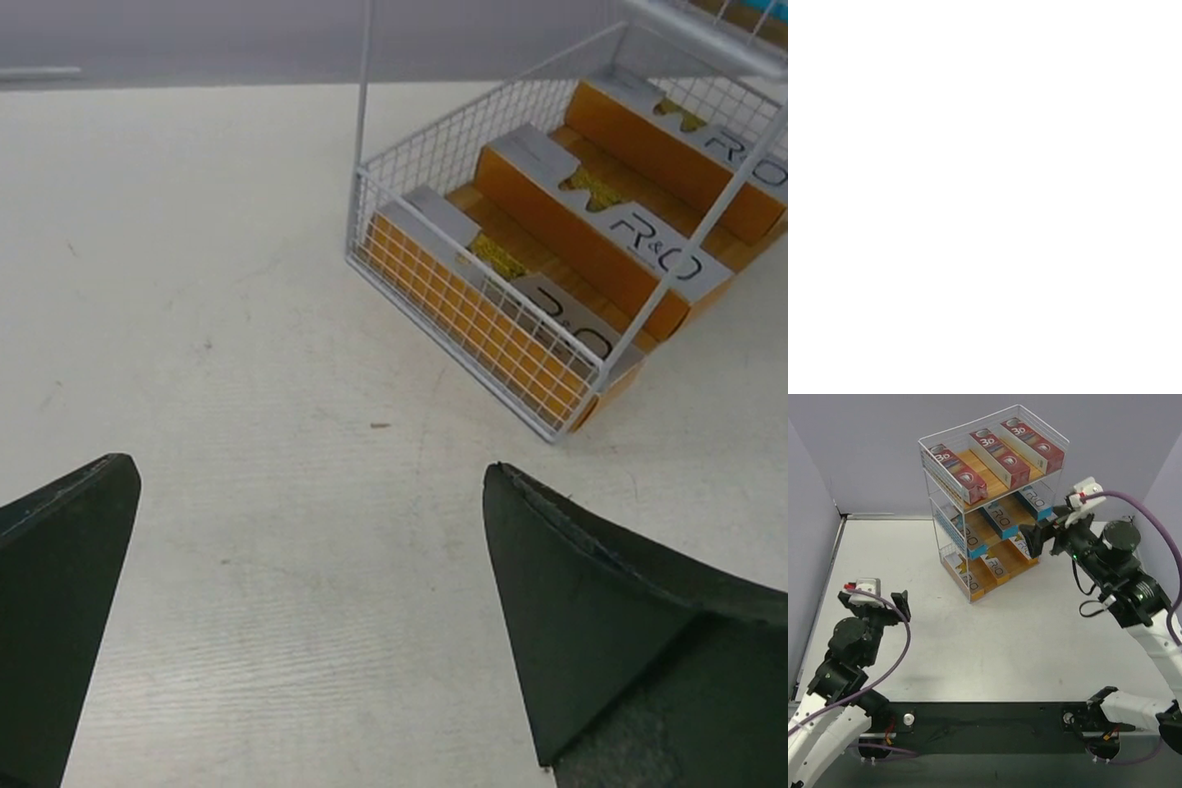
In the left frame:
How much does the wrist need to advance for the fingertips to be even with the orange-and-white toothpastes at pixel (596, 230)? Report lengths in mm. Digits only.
278
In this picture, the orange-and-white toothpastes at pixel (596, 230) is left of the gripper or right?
right
